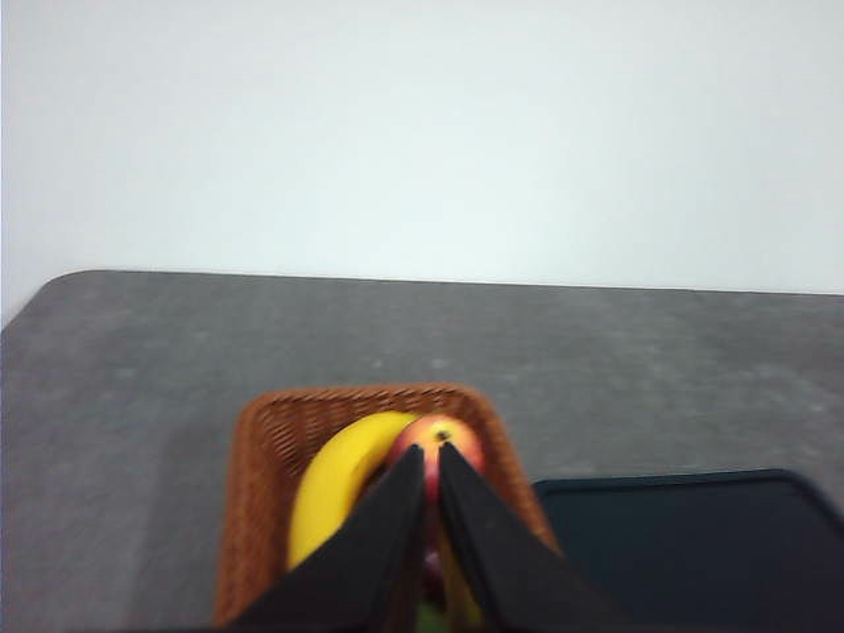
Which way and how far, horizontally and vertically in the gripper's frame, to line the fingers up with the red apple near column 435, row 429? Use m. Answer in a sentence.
The alignment correction needed for the red apple near column 435, row 429 in the gripper's frame is 0.002 m to the right and 0.153 m down.
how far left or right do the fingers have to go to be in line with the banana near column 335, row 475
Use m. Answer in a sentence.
My estimate is 0.067 m to the left.
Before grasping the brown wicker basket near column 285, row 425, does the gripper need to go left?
Yes
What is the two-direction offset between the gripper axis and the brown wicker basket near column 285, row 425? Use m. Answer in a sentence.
Go 0.114 m to the left and 0.169 m down.
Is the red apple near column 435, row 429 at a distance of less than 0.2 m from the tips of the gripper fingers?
No
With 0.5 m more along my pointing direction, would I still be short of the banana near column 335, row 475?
No
